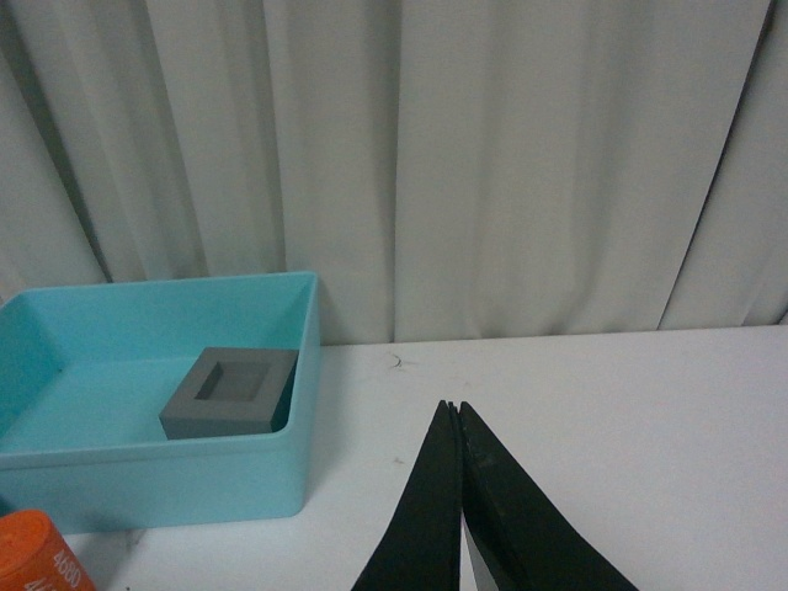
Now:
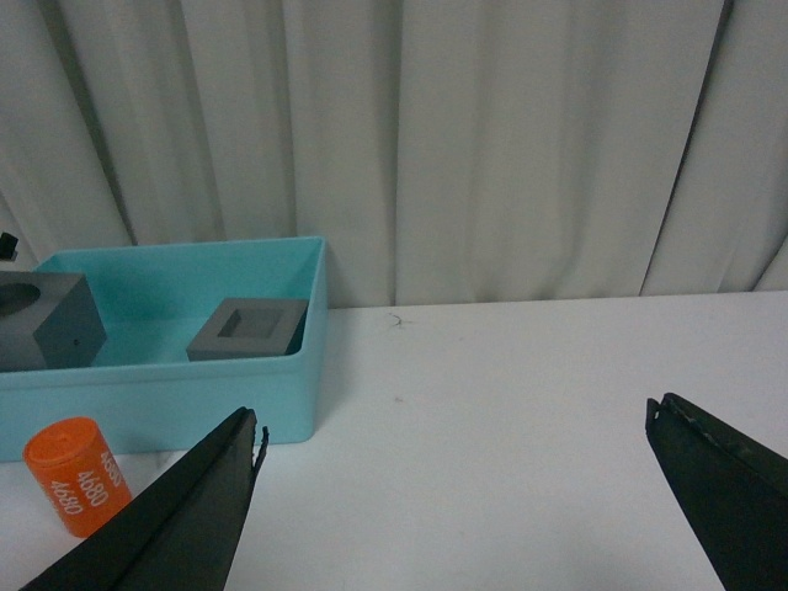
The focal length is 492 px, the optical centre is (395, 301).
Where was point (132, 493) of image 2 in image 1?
[96, 585]
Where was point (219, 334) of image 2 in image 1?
[197, 396]
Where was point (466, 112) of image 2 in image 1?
[473, 139]
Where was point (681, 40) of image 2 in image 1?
[715, 59]
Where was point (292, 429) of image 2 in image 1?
[280, 504]
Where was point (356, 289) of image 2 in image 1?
[351, 326]
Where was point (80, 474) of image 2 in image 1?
[27, 585]
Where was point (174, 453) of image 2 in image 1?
[147, 531]
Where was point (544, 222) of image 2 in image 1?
[557, 254]
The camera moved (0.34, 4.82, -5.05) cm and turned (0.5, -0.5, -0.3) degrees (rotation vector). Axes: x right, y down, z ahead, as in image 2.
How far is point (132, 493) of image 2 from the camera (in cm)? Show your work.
Match in image 1: (96, 585)
Lens distortion: small
Corrected for the turn = (96, 585) rotated by (-0.5, 0.5, 0.3) degrees = (99, 588)
Disparity in y = 588 - 493 = 95 px
Pixels from centre = 588 - 301 = 287 px
Depth = (focal length * move down - pixels from centre * move ahead) / disparity = (492 * 4.82 - 287 * (-5.05)) / 95 = (2371.44 - (-1449.35)) / 95 = 3820.79 / 95 = 40.2 cm
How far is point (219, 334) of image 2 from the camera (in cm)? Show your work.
Match in image 1: (197, 396)
Lens distortion: small
Corrected for the turn = (197, 396) rotated by (-0.5, 0.5, 0.3) degrees = (201, 399)
Disparity in y = 399 - 334 = 65 px
Pixels from centre = 399 - 301 = 98 px
Depth = (focal length * move down - pixels from centre * move ahead) / disparity = (492 * 4.82 - 98 * (-5.05)) / 65 = (2371.44 - (-494.9)) / 65 = 2866.34 / 65 = 44.1 cm
